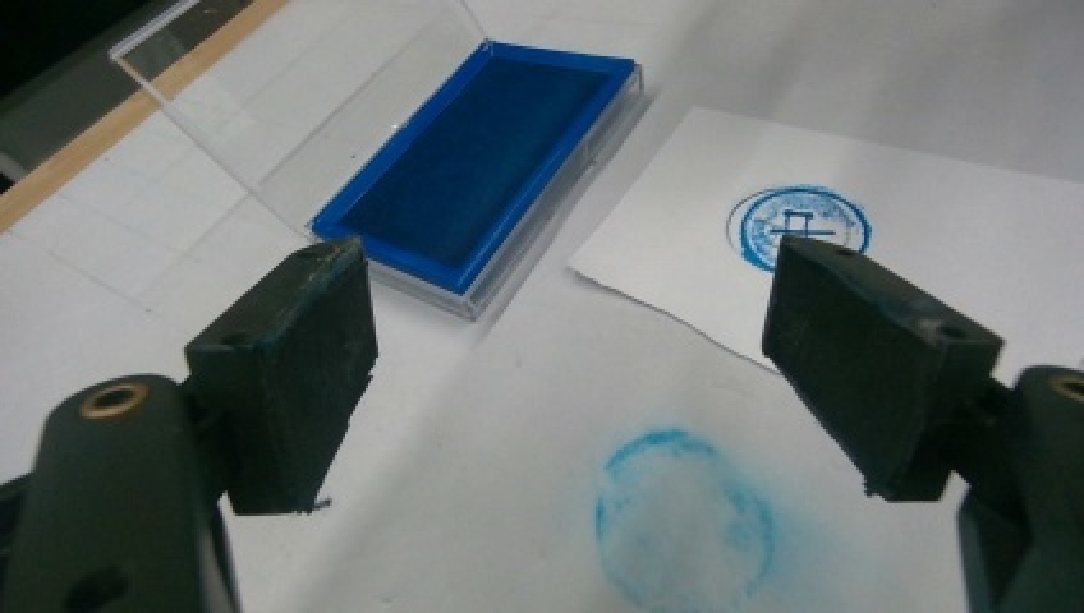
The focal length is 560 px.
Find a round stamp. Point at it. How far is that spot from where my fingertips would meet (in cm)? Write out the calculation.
Where the fingertips would meet: pixel (566, 282), depth ≈ 10.8 cm
Round stamp: pixel (806, 210), depth ≈ 19.4 cm
Forward = object depth − fingertip depth = 19.4 − 10.8 = 8.6 cm
Right of the fingertips ≈ 8.8 cm
Down from the fingertips ≈ -2.9 cm
Distance = √(forward² + right² + down²) = √(8.6² + 8.8² + (-2.9)²) = 12.6 cm
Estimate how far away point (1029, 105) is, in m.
0.20
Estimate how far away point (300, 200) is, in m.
0.27
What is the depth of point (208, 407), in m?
0.07
